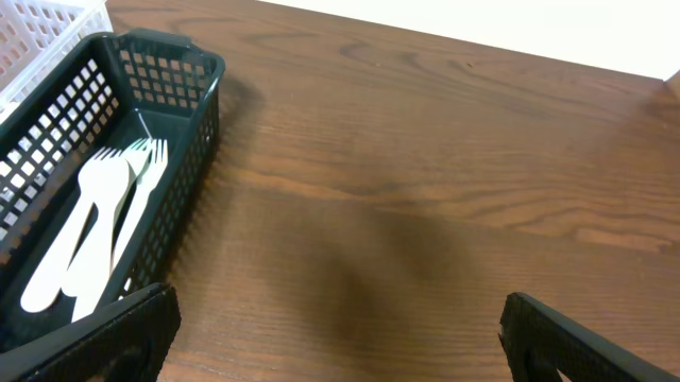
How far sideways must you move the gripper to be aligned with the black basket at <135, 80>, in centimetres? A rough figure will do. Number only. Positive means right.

-21

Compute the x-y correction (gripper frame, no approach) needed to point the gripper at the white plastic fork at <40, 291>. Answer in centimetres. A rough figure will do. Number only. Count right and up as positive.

(-22, -11)

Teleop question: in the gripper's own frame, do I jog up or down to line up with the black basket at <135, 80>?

up

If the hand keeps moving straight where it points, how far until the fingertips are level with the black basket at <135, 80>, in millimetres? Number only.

289

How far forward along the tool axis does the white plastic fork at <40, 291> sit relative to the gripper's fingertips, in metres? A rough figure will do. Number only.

0.13

